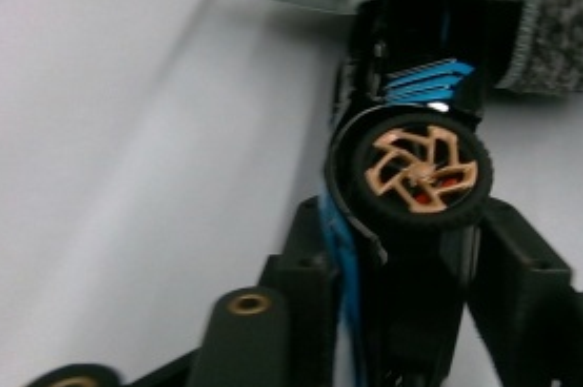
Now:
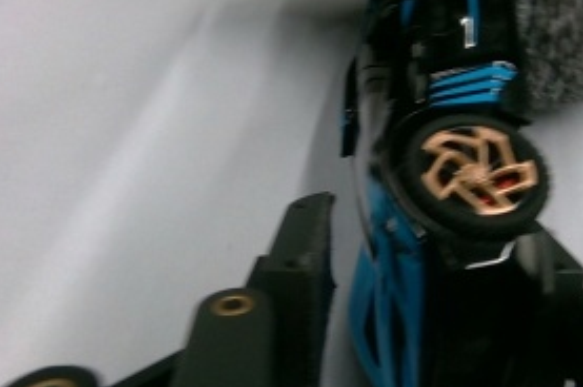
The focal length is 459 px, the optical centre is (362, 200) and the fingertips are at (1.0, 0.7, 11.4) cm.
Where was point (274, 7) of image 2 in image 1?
[263, 11]
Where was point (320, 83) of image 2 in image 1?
[309, 86]
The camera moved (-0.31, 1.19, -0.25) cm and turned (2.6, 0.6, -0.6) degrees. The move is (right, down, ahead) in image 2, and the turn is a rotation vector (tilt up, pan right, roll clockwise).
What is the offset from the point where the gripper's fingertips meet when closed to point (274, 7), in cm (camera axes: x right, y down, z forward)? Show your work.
In image 1: (263, 11)
Lens distortion: small
With the camera's turn undone = (263, 11) rotated by (-2.6, -0.6, 0.6) degrees = (262, 34)
Disparity in y = 34 − 7 = 27 px
Pixels from centre = 34 − 200 = -166 px
Depth = (focal length × move down − pixels from centre × move ahead) ÷ disparity = (459 × 1.19 − (-166) × (-0.25)) ÷ 27 = (546.21 − 41.5) ÷ 27 = 504.71 ÷ 27 = 18.7 cm
Right of the camera = (x − centre x) × depth ÷ focal length = (274 − 362) × 18.7 ÷ 459 = -3.6 cm
Down from the camera = (y − centre y) × depth ÷ focal length = (7 − 200) × 18.7 ÷ 459 = -7.9 cm
From the fingertips = (right, down, depth) − fingertips = (-3.6, -7.9, 18.7) − (1.0, 0.7, 11.4) = (-4.6, -8.6, 7.3) cm
If I closed now, would that point be between the fingertips? no
